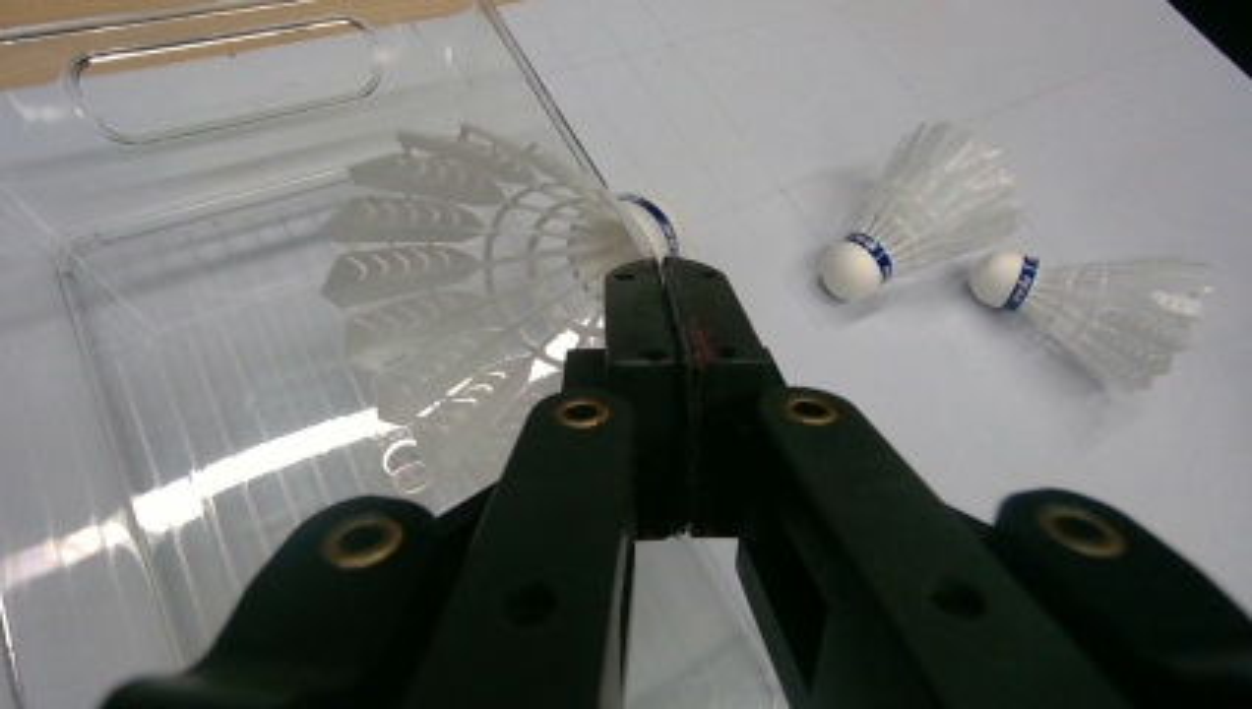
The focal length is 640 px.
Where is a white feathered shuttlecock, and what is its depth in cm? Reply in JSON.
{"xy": [1120, 308], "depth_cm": 26.0}
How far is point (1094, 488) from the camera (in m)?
0.27
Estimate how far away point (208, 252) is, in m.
0.23
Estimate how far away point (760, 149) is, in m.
0.31
